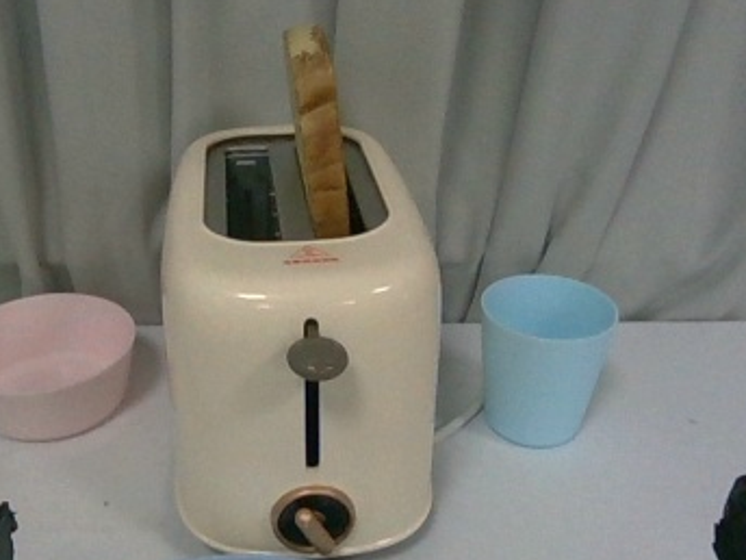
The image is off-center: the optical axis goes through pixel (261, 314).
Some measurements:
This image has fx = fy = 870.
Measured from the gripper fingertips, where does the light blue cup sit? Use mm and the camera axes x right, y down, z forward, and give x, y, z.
(138, 9, 380)

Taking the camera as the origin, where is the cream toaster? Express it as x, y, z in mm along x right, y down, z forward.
(16, 10, 359)

